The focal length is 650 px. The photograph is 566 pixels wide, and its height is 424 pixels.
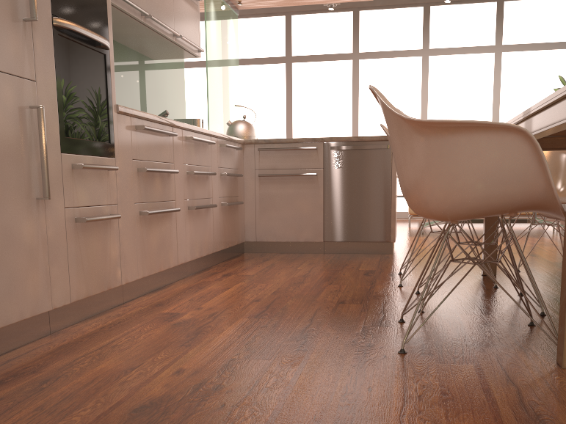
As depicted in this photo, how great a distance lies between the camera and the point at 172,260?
3.60 m

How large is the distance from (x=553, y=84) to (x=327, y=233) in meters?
6.02

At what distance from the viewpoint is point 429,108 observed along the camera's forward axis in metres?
9.94

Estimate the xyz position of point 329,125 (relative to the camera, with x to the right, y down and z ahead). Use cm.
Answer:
(71, -132, 1021)

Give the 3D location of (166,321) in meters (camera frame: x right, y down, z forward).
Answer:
(-0.47, 0.44, 2.56)

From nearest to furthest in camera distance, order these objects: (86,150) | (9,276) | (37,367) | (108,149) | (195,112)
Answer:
1. (37,367)
2. (9,276)
3. (86,150)
4. (108,149)
5. (195,112)

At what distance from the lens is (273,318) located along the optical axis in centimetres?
261

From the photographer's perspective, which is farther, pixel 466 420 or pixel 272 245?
pixel 272 245

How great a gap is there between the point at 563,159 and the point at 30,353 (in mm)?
3627

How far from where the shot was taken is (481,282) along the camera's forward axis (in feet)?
11.6

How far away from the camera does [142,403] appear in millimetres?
1560

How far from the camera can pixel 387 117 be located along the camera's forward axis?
217cm

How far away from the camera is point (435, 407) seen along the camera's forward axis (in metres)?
1.52

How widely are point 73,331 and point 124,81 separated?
2.74 meters

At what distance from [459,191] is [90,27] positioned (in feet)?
5.43

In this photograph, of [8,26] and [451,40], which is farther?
[451,40]

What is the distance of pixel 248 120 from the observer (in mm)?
10445

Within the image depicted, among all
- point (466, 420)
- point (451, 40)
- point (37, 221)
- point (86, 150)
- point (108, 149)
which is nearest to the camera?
point (466, 420)

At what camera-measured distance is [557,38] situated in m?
9.58

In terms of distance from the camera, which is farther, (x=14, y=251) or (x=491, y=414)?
(x=14, y=251)

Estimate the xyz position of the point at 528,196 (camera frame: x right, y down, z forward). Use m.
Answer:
(0.73, -0.04, 1.97)

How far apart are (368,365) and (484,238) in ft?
6.98

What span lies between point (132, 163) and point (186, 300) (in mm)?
692
